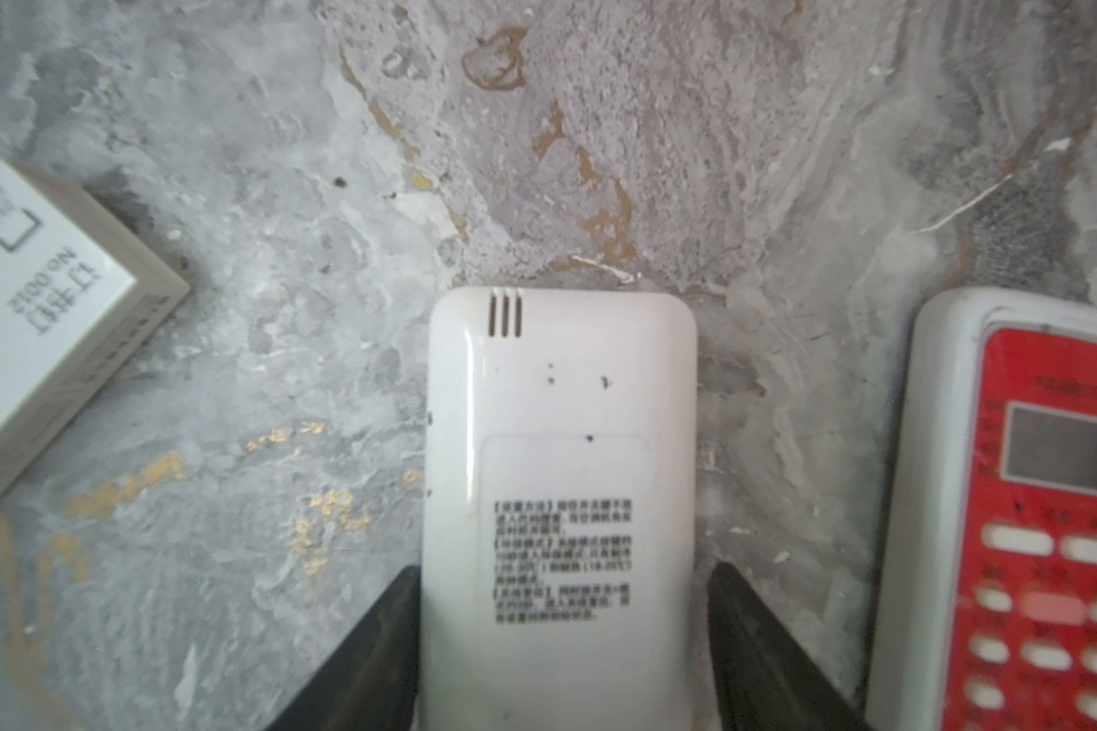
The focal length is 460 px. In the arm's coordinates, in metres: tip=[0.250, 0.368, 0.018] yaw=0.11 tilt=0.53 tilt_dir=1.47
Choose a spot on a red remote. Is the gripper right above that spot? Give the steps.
Red remote: at (1027, 531)
Going straight down, the gripper lands at: (560, 591)
Gap right in the picture ~ 0.097 m
Gap up in the picture ~ 0.010 m
Picture right, in the arm's axes = (cos(yaw), sin(yaw)) = (cos(0.11), sin(0.11)) = (0.994, 0.110)
Picture up, in the arm's axes = (-sin(yaw), cos(yaw)) = (-0.110, 0.994)
Move = gap right * picture right + gap up * picture up = 0.097 * (0.994, 0.110) + 0.010 * (-0.110, 0.994) = (0.095, 0.021) m
Goal = tip + move = (0.250, 0.368) + (0.095, 0.021) = (0.345, 0.389) m
Length of the move = sqrt(0.095**2 + 0.021**2) = 0.097 m
Lined up (within 0.02 m)? 0.097 >= 0.02, so no
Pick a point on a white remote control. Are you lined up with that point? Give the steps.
White remote control: at (560, 468)
Going straight down, the gripper lands at: (560, 591)
Gap right in the picture ~ -0.002 m
Gap up in the picture ~ 0.026 m
Picture right, in the arm's axes = (cos(yaw), sin(yaw)) = (cos(0.11), sin(0.11)) = (0.994, 0.110)
Picture up, in the arm's axes = (-sin(yaw), cos(yaw)) = (-0.110, 0.994)
Move = gap right * picture right + gap up * picture up = -0.002 * (0.994, 0.110) + 0.026 * (-0.110, 0.994) = (-0.005, 0.026) m
Goal = tip + move = (0.250, 0.368) + (-0.005, 0.026) = (0.245, 0.394) m
Length of the move = sqrt((-0.005)**2 + 0.026**2) = 0.026 m
Lined up (within 0.02 m)? 0.026 >= 0.02, so no
